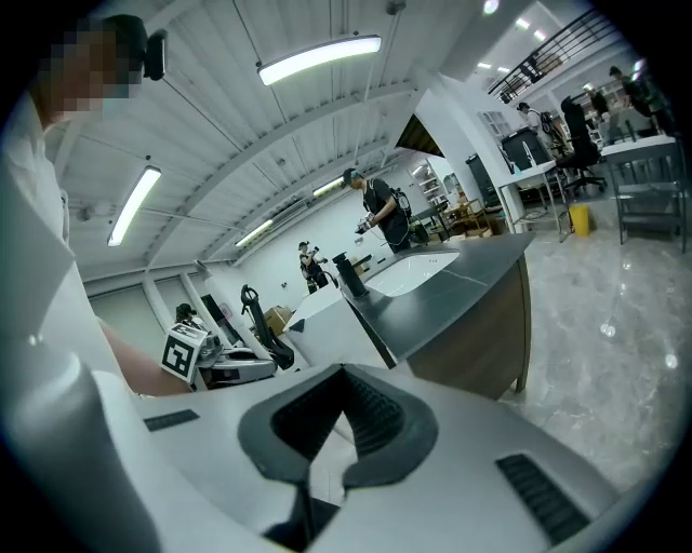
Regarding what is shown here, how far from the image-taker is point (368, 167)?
3.851m

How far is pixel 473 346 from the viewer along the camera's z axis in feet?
1.038

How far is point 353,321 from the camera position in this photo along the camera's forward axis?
63.40 inches

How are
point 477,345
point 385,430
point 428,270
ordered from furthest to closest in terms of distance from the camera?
point 428,270 → point 477,345 → point 385,430

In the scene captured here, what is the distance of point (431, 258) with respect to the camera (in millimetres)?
653

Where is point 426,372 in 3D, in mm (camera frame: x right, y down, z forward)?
(168, 189, 299)

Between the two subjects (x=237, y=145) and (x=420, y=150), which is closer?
(x=237, y=145)

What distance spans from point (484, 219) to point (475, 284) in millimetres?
2749

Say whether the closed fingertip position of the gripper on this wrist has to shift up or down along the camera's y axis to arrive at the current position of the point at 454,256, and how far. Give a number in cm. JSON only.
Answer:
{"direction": "up", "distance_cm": 14.1}

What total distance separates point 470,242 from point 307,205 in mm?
4117

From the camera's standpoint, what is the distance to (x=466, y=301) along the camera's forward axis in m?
0.254

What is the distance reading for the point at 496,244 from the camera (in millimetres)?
354

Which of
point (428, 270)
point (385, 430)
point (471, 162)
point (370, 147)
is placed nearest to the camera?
point (385, 430)

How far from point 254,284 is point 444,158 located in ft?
20.859

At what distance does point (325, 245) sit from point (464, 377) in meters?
4.061

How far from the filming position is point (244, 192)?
2.505 metres

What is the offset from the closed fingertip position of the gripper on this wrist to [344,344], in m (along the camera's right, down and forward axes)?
(-0.014, 0.583, 1.519)

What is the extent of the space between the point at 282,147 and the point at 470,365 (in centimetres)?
314.4

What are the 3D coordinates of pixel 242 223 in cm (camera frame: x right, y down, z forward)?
(-235.5, -135.0, 324.3)

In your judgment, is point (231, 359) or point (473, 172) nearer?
point (231, 359)

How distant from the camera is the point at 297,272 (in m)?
4.190

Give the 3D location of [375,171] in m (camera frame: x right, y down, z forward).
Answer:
(0.791, -3.004, 3.889)

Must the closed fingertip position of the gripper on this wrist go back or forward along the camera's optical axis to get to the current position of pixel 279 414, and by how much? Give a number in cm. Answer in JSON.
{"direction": "back", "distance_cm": 4.6}

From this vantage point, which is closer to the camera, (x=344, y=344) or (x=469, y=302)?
(x=469, y=302)

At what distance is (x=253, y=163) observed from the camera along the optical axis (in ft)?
6.519

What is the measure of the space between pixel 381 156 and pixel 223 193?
12.394 ft

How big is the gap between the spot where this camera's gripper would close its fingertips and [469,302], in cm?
26.2
